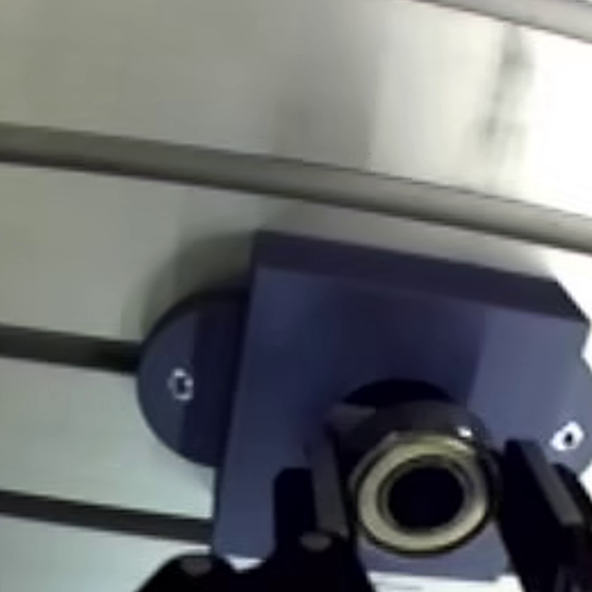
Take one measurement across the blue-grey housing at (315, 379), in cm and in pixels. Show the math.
Physical size ≈ 10.4 cm
Edge pixels: (149, 425), (580, 308)
Size in pixels = √((580 - 149)² + (425 - 308)²) = 447 px
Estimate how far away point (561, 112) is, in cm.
18.4
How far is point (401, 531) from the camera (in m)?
0.178
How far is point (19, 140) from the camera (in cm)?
19.4
